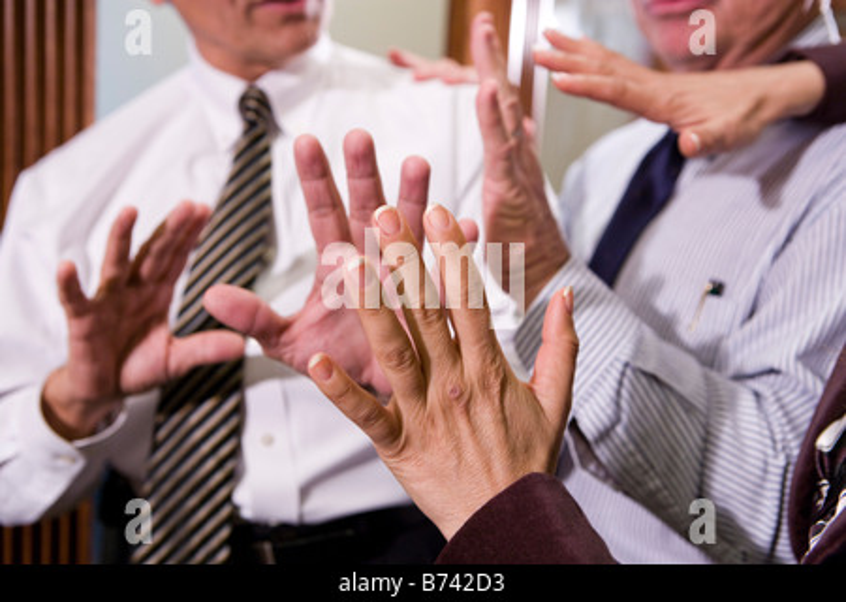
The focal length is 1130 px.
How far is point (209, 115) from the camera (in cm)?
112.7
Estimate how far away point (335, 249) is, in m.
0.870
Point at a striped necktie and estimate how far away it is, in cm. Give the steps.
Position in the image: (211, 388)
Opposite edges: (177, 561), (260, 91)
Size in the image = √((260 - 177)² + (561 - 91)²) = 477 px
True size ≈ 44.2 cm
Distance = focal length · true size / size in the image = 1130 · 44.2 / 477 = 104.7 cm
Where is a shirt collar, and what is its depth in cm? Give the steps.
Position in the image: (271, 83)
Opposite edges: (200, 104), (329, 63)
Size in the image = √((329 - 200)² + (104 - 63)²) = 135 px
True size ≈ 12.9 cm
Distance = focal length · true size / size in the image = 1130 · 12.9 / 135 = 108.0 cm
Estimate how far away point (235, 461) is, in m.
1.064
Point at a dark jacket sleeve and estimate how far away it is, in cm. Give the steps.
Position in the image: (529, 529)
Opposite edges: (450, 540), (589, 525)
Size in the image = √((589 - 450)² + (540 - 525)²) = 140 px
True size ≈ 9.2 cm
Distance = focal length · true size / size in the image = 1130 · 9.2 / 140 = 74.3 cm
